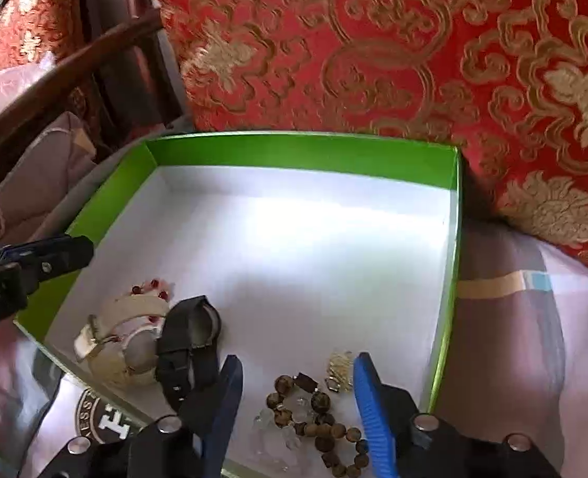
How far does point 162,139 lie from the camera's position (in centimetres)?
27.2

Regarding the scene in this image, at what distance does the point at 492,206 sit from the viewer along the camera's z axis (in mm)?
194

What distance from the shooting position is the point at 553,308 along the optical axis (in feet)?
0.513

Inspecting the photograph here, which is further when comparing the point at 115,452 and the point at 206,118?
the point at 206,118

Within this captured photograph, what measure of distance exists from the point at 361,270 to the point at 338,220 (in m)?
0.050

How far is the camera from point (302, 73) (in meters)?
0.180

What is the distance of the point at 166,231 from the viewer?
0.972 ft

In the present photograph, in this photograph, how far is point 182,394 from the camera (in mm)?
140

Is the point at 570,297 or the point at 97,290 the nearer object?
the point at 570,297

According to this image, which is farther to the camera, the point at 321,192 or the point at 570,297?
the point at 321,192

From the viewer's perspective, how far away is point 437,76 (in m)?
0.142

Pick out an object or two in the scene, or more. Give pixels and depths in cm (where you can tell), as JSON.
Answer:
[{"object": "gold brooch", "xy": [340, 369], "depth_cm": 17.7}, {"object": "brown bead bracelet", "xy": [326, 432]}, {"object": "white watch", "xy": [121, 343], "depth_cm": 16.8}]

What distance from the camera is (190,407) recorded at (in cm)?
8.0

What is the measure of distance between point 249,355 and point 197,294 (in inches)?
2.76

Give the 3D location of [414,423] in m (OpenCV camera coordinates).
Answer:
(0.032, 0.047, 0.069)

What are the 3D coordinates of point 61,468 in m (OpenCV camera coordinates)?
(-0.056, 0.051, 0.046)

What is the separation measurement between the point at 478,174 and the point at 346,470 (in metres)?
0.193

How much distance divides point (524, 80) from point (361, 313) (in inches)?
6.68
